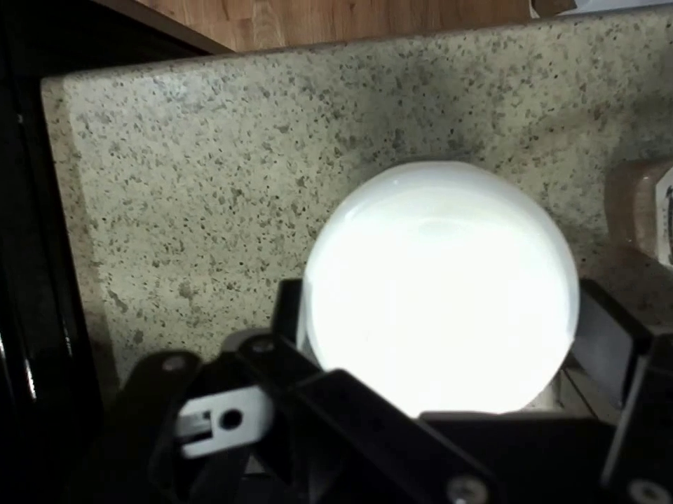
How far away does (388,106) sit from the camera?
13.71 inches

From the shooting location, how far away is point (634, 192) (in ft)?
0.94

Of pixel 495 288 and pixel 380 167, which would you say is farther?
pixel 380 167

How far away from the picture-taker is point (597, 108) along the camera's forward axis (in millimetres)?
331

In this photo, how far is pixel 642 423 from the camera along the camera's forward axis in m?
0.09

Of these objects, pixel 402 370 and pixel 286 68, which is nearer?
pixel 402 370

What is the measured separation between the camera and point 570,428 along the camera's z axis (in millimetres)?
94

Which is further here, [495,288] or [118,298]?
[118,298]

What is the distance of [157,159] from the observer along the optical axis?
378 mm

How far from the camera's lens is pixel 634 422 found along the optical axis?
8.5 cm

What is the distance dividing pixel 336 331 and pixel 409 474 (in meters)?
0.09

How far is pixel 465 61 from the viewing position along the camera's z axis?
13.23 inches

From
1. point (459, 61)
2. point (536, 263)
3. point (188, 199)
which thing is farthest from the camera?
point (188, 199)

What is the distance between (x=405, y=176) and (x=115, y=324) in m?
0.33

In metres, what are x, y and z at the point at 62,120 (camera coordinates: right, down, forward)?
(-0.202, -0.097, 0.382)

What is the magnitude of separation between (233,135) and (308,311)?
235 mm

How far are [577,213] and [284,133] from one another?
8.19 inches

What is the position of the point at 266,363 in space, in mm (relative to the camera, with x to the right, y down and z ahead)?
(-15, 24, 111)

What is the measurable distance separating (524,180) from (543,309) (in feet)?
0.71

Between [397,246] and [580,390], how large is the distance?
21.8 centimetres

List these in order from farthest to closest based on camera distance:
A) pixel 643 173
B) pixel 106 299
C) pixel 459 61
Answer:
pixel 106 299, pixel 459 61, pixel 643 173

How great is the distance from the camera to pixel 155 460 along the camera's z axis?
0.275 ft

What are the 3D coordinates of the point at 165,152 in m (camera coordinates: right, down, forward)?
(-0.124, -0.072, 0.376)
